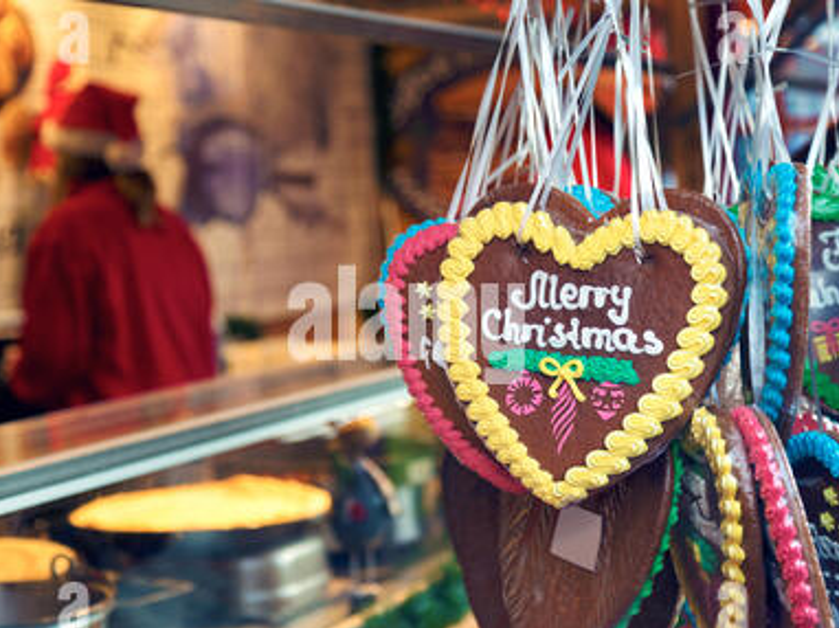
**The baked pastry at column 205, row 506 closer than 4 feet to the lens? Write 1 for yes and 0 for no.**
0

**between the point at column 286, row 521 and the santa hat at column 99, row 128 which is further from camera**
The santa hat at column 99, row 128

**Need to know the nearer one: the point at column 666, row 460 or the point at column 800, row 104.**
The point at column 666, row 460

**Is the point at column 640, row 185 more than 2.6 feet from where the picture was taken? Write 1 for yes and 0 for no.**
1

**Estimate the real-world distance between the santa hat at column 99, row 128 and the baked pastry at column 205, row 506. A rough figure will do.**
Around 6 feet

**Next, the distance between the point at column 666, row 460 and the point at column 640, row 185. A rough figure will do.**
Around 1 foot

